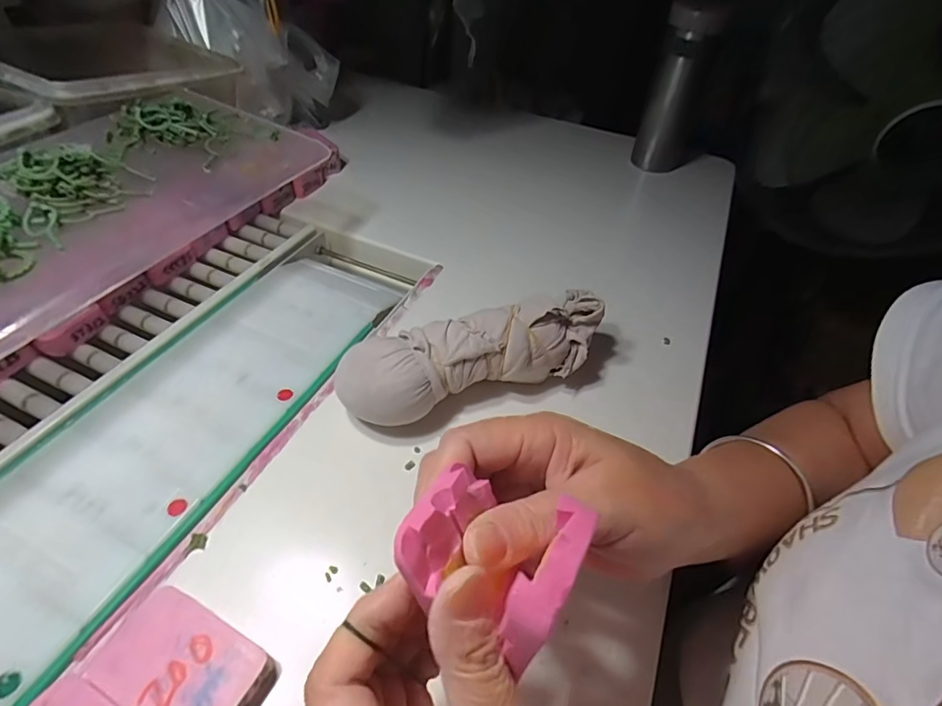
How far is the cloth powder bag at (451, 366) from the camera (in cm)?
34.8
